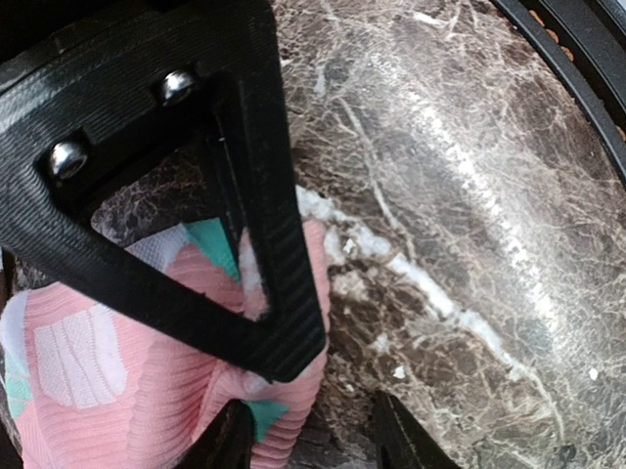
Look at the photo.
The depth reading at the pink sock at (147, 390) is 10.4 centimetres.
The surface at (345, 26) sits 9.7 centimetres from the camera.
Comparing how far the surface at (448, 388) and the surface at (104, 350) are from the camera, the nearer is the surface at (448, 388).
